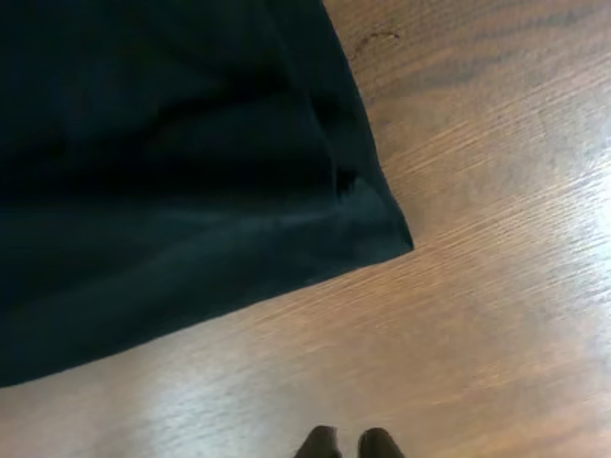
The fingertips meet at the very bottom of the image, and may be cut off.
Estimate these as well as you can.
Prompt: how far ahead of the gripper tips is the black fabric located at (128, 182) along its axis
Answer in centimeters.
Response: 18.1 centimeters

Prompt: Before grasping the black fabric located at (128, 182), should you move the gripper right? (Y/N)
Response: N

